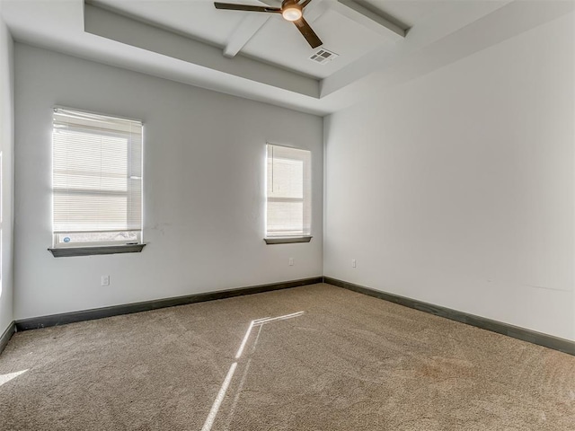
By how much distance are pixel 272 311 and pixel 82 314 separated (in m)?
2.01

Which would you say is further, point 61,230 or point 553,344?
point 61,230

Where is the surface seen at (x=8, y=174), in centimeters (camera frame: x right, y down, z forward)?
(-247, -36, 269)

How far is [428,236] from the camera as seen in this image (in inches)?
142

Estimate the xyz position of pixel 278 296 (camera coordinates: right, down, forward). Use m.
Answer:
(-0.12, 1.13, 4.20)

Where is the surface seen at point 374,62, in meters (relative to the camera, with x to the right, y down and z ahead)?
(1.00, -1.76, 3.50)

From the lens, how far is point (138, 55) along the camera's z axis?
312 centimetres

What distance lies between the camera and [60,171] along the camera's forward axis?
10.1 feet

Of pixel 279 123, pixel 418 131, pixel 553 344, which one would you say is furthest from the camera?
pixel 279 123

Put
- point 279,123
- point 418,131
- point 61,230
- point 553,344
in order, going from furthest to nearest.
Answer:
point 279,123, point 418,131, point 61,230, point 553,344

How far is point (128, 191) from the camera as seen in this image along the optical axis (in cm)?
347

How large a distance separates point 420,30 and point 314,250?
3.26 meters

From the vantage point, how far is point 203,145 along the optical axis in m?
3.95

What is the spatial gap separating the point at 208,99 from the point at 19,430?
3.61 m

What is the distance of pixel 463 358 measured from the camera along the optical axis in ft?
7.84

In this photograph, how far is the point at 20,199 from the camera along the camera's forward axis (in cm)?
290

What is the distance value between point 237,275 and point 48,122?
2.72m

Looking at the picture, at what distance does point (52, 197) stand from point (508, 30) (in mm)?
4610

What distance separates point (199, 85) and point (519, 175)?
12.1 ft

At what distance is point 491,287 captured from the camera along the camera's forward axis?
303cm

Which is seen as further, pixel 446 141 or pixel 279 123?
pixel 279 123

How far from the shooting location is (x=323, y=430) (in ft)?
5.20

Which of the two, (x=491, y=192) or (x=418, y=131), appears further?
(x=418, y=131)
